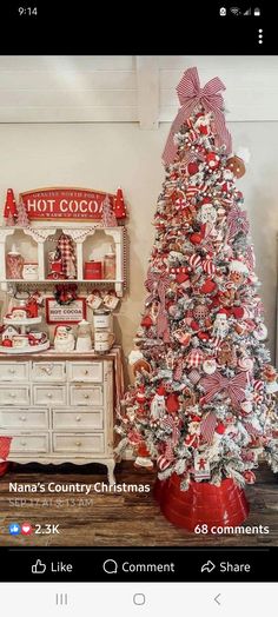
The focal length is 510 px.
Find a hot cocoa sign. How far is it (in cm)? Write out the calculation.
Position in the image: (66, 204)
Edges: (21, 200), (116, 204)
Span in pixels = √((116 - 21)² + (204 - 200)²) = 95 px
Real span ≈ 58.4 cm
Depth = focal length · real span / span in pixels = 510 · 58.4 / 95 = 313.5 cm
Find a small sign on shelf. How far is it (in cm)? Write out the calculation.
Position in the image: (65, 311)
Edges: (46, 312), (85, 310)
Span in pixels = √((85 - 46)² + (312 - 310)²) = 39 px
Real span ≈ 25.4 cm
Depth = focal length · real span / span in pixels = 510 · 25.4 / 39 = 332.2 cm
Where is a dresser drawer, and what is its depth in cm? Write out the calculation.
Position in the image: (78, 443)
Edges: (53, 443), (103, 443)
Span in pixels = 103 - 53 = 50 px
Real span ≈ 29.8 cm
Depth = focal length · real span / span in pixels = 510 · 29.8 / 50 = 304.0 cm
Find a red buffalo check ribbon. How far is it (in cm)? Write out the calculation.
Position in the image: (189, 105)
Edges: (167, 164), (196, 68)
Span in pixels = √((196 - 167)² + (164 - 68)²) = 100 px
Real span ≈ 48.8 cm
Depth = focal length · real span / span in pixels = 510 · 48.8 / 100 = 248.9 cm
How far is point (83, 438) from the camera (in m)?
3.092
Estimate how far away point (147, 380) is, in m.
2.790
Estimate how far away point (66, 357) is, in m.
3.062
